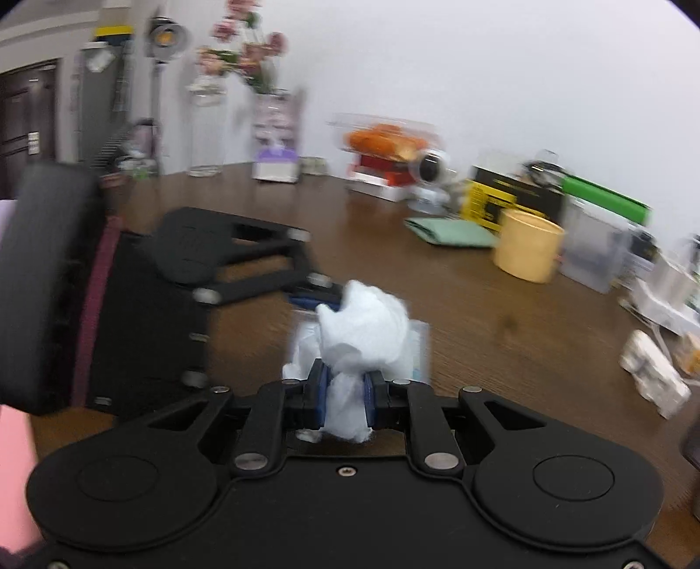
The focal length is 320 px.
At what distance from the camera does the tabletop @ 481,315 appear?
About 32.9 centimeters.

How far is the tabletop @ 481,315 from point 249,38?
About 117.7 centimeters.

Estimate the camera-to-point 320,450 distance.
About 17.0 centimeters.

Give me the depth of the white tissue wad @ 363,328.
About 14.3 centimeters.

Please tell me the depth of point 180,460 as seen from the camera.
About 5.3 centimeters.

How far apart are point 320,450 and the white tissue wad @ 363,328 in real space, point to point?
About 8.1 centimeters.

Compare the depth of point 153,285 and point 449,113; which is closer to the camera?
Point 153,285.

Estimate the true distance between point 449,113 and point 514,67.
About 19.4 centimeters.

